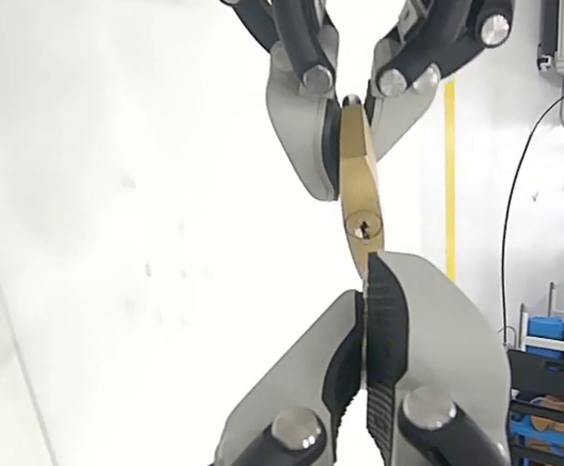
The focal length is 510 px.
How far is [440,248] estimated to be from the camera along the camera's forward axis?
2.164 meters

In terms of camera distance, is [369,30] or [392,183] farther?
[392,183]

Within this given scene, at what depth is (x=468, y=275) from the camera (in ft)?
7.801

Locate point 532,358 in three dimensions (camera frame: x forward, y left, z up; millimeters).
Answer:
(2208, -1192, -584)

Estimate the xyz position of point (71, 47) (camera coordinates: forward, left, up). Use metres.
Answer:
(0.275, 0.105, 0.094)

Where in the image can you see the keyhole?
(364, 225)

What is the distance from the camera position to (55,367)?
27.3 cm

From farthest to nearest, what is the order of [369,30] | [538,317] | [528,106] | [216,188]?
[538,317], [528,106], [369,30], [216,188]

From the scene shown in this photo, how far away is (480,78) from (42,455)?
242.9 centimetres

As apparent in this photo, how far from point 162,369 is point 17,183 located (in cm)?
13.5

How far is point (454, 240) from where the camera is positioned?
2245mm

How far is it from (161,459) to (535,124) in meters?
3.122

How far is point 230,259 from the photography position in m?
0.350

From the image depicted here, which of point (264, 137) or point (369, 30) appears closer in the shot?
point (264, 137)

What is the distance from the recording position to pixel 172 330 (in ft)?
1.051

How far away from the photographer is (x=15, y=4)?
0.257 metres

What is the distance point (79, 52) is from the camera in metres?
0.278

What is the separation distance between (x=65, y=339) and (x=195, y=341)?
0.083 m
